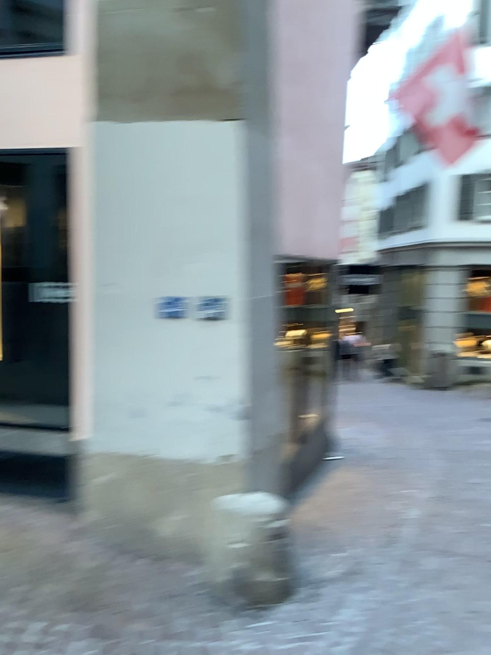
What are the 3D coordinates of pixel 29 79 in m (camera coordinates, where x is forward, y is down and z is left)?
(3.91, -1.44, 1.26)

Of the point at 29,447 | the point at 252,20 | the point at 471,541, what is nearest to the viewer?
the point at 252,20

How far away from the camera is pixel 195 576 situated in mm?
3491

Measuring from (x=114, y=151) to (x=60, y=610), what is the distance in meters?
2.40

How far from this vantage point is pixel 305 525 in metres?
4.86

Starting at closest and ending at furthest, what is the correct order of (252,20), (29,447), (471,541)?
1. (252,20)
2. (29,447)
3. (471,541)

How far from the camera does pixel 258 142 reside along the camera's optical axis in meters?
3.54

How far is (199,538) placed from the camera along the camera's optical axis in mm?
3697

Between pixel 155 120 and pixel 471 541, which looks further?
pixel 471 541

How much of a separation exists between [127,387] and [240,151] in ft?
4.74

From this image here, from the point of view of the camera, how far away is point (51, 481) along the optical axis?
13.7 feet

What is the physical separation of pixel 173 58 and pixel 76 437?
2257 millimetres

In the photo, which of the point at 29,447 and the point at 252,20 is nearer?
the point at 252,20

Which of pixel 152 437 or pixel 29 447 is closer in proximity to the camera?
pixel 152 437

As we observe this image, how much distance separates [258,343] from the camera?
3.61m

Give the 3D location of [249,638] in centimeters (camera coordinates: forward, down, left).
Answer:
(302, 143, -2)

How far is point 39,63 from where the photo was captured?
154 inches

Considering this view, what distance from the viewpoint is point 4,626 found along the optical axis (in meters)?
2.90

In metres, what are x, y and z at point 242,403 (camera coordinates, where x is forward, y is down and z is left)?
(3.63, 0.41, 0.01)

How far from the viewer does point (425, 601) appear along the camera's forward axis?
3617 millimetres

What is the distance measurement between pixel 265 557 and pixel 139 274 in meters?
1.67

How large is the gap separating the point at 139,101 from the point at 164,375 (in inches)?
59.3

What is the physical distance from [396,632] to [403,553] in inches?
48.6
